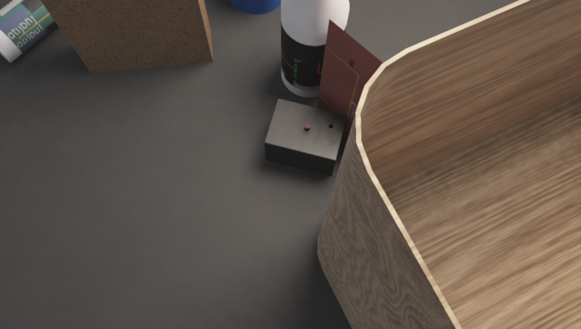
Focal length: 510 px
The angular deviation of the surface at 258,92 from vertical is 90°.
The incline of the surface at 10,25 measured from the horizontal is 28°.
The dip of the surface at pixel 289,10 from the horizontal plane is 63°.
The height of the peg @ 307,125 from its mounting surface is 0.7 cm.
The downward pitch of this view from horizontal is 70°.
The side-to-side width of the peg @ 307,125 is 0.5 cm.
